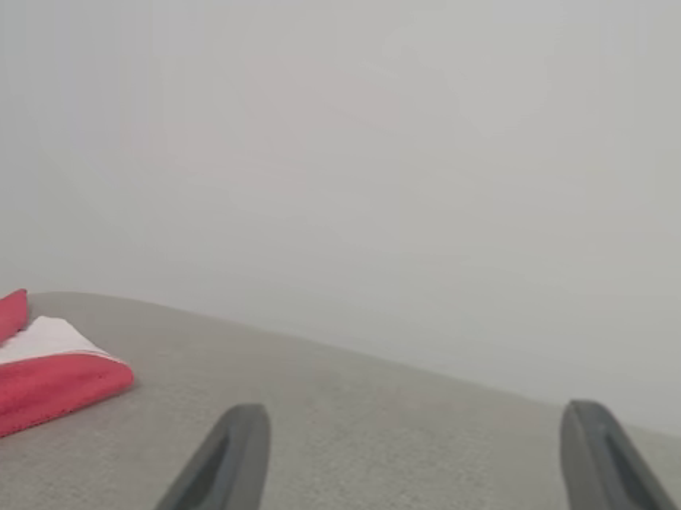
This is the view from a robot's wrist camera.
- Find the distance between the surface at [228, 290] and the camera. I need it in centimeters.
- 76.3 centimeters
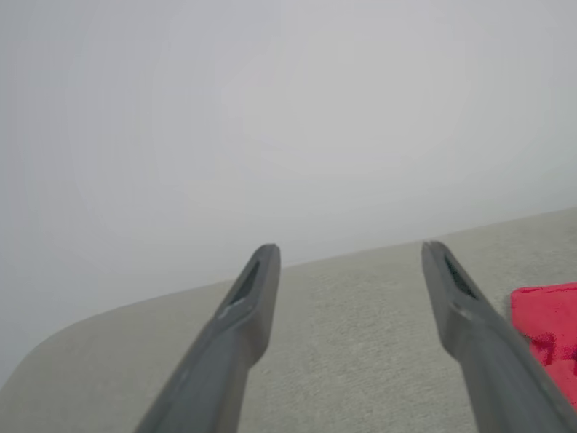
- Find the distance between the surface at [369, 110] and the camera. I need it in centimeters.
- 48.9 centimeters
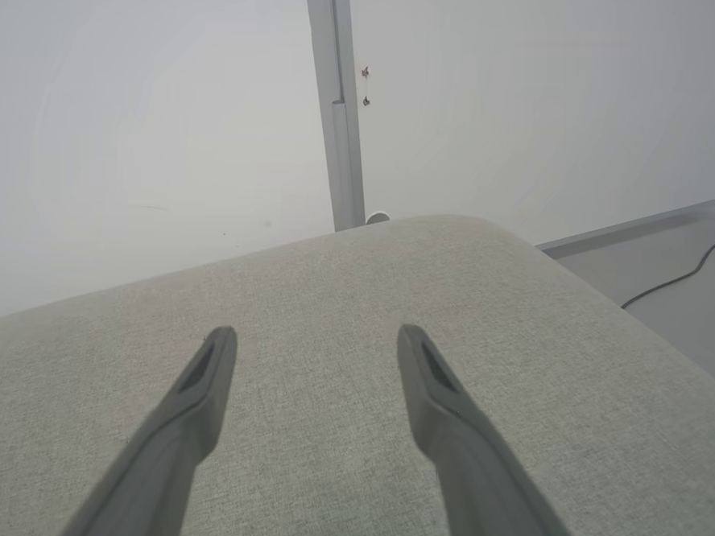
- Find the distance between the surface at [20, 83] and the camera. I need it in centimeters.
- 37.9 centimeters
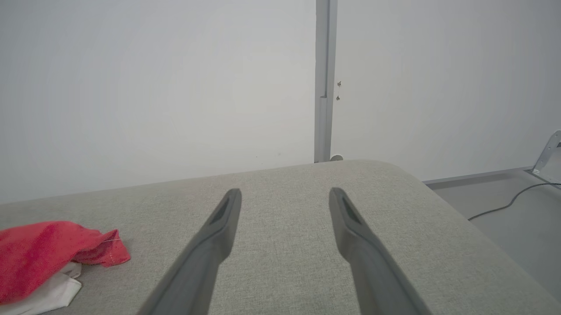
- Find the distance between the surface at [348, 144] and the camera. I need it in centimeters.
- 68.7 centimeters
